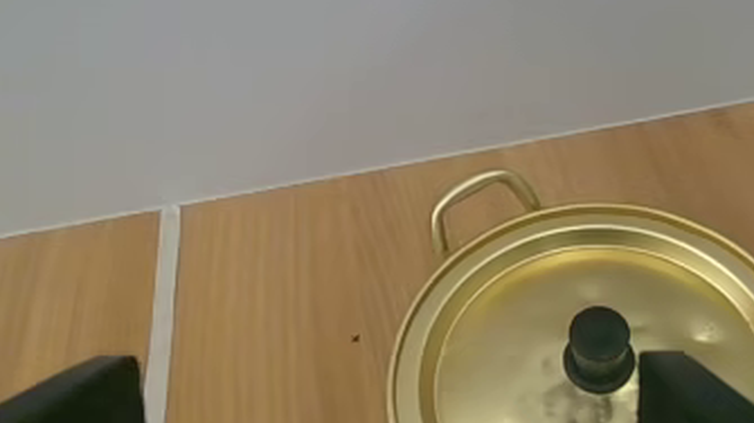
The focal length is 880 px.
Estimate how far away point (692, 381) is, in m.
0.106
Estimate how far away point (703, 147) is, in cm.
51.9
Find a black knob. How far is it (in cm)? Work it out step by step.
Position in the image: (599, 347)
Endpoints: (599, 307), (599, 394)
Apparent size = 394 - 307 = 87 px
Actual size ≈ 3.5 cm
Distance from the camera = focal length × actual size / apparent size = 880 × 3.5 / 87 = 35.4 cm
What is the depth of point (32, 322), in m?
0.479
